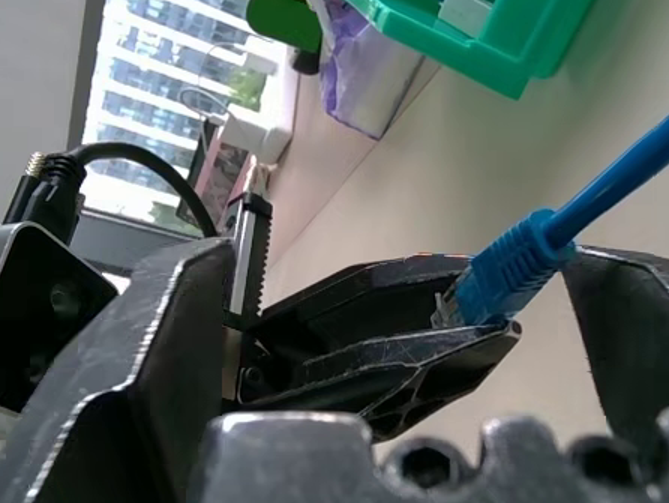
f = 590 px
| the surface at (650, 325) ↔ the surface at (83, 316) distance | 0.12m |
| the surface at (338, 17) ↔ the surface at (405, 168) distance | 0.10m |
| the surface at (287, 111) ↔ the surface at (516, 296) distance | 0.61m |
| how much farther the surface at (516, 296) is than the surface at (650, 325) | 0.02m |
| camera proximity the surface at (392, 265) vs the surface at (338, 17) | the surface at (392, 265) |
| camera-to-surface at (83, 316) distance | 0.14m |
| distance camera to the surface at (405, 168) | 0.38m |
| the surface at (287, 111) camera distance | 0.68m |
